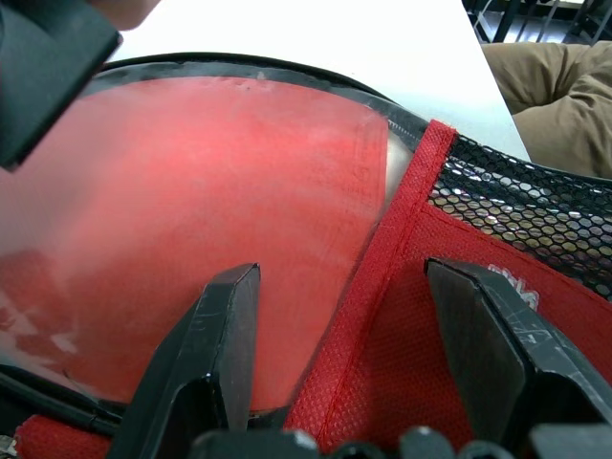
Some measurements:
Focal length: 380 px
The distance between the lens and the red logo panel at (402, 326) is 10.1cm.
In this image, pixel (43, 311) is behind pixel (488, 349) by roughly 2.7cm.
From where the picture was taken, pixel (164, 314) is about 10.2cm away.
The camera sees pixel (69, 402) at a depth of 8.4cm.
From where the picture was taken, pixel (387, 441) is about 8.4cm away.
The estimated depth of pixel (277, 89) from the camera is 16.6cm.
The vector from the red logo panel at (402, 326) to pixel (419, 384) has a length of 1.6cm.
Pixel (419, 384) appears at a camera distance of 9.1cm.
